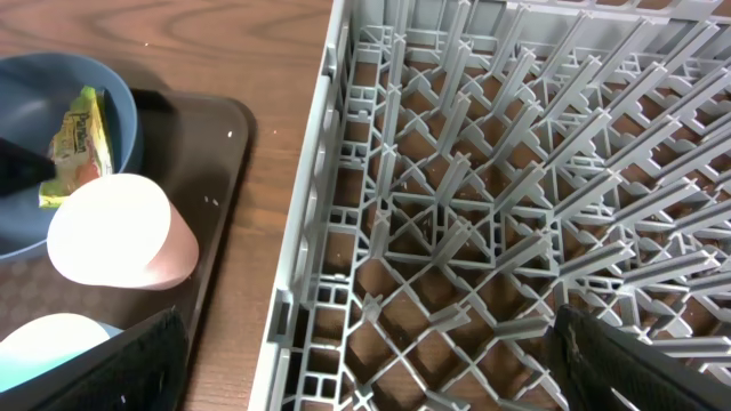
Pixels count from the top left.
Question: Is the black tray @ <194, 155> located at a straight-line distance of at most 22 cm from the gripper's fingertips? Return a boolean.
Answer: False

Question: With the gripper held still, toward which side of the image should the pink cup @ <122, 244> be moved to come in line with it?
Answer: right

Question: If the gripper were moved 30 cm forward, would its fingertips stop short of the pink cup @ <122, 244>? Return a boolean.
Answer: False

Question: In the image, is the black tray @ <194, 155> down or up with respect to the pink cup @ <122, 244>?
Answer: up

